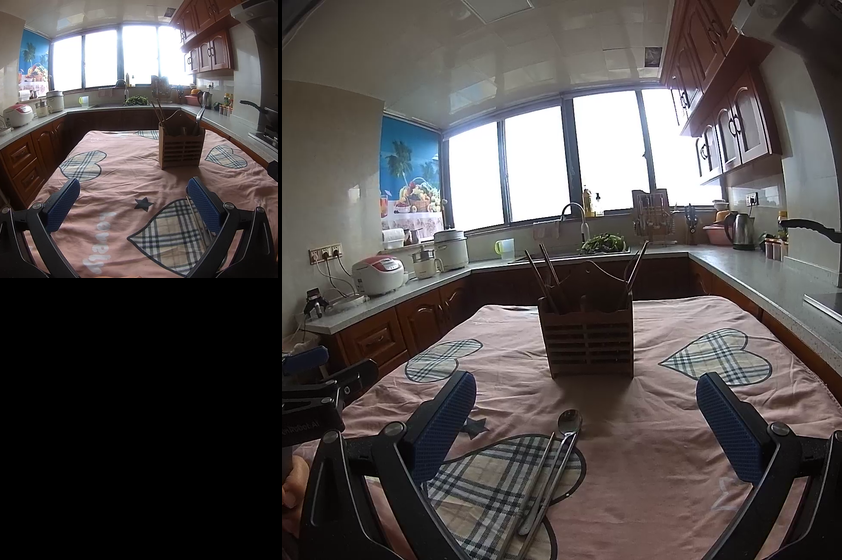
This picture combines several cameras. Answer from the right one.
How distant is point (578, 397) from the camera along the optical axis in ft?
1.22

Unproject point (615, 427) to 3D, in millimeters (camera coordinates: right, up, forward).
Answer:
(64, -185, 292)

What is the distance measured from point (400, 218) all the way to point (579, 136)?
1.73 meters

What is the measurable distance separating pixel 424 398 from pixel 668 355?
1.481 ft

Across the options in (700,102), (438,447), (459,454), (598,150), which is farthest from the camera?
(598,150)

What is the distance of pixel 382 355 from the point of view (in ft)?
3.32

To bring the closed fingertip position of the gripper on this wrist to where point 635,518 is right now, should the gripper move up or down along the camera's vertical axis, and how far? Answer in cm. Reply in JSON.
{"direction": "down", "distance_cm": 17.0}

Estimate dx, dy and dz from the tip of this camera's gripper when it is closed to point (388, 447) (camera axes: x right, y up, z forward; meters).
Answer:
(-0.066, -0.005, -0.072)

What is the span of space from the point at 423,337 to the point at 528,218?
1507 millimetres

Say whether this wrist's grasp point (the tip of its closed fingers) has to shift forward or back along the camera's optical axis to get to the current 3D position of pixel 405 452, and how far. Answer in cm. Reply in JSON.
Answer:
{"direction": "back", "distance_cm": 6.8}

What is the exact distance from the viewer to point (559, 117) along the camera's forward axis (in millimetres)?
2170

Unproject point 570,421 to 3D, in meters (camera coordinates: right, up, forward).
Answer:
(0.009, -0.178, 0.301)

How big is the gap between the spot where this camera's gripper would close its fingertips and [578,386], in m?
0.30

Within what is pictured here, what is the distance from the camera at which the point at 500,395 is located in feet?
1.28

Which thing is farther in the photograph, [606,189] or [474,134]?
[474,134]

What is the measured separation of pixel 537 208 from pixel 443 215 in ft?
3.36

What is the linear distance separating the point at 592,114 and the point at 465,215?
159.8 centimetres

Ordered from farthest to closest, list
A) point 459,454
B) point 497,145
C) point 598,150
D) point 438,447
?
point 497,145 > point 598,150 > point 459,454 > point 438,447

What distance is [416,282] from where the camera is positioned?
1542mm

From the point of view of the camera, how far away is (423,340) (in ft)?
4.31

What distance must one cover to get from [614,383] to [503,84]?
93.94 inches

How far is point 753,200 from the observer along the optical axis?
1.42 m

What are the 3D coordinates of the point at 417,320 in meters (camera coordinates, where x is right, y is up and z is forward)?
(-0.794, -0.209, 1.286)

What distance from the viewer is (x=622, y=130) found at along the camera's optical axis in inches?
81.50

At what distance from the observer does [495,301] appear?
5.926 feet

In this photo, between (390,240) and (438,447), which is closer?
(438,447)
